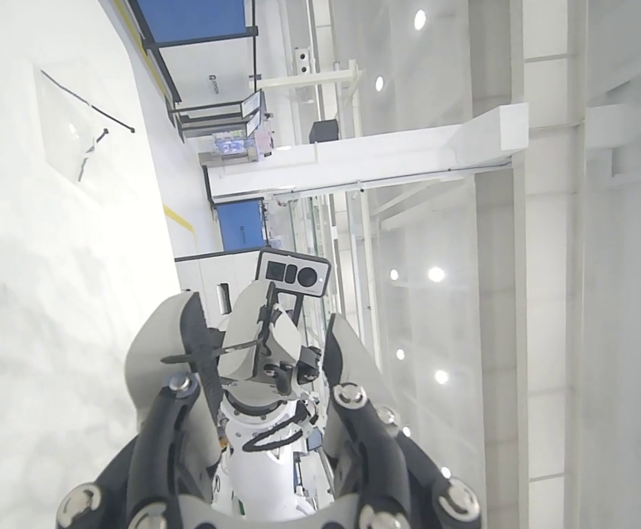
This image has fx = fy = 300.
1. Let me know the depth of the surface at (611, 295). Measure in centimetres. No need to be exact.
About 263 centimetres from the camera.
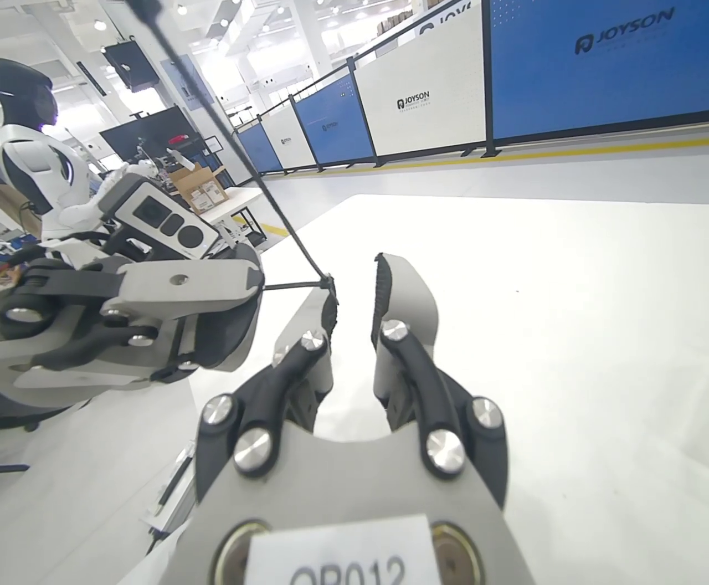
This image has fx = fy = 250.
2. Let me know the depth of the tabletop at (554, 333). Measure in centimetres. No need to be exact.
About 25 centimetres from the camera.
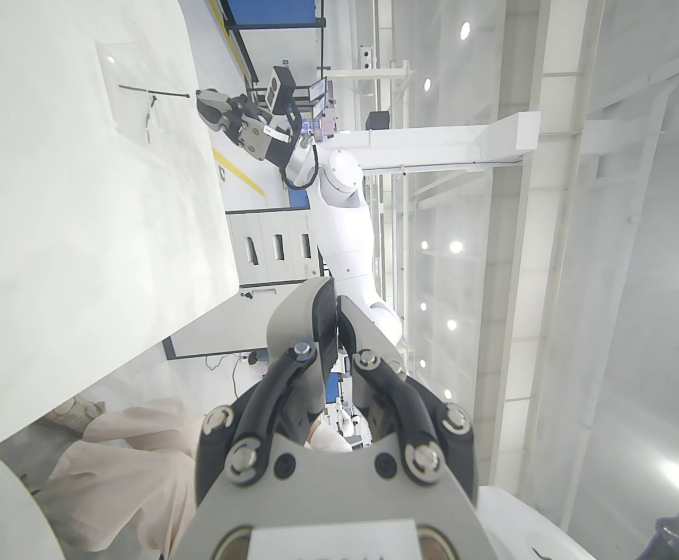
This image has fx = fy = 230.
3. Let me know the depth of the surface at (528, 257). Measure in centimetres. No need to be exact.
About 240 centimetres from the camera.
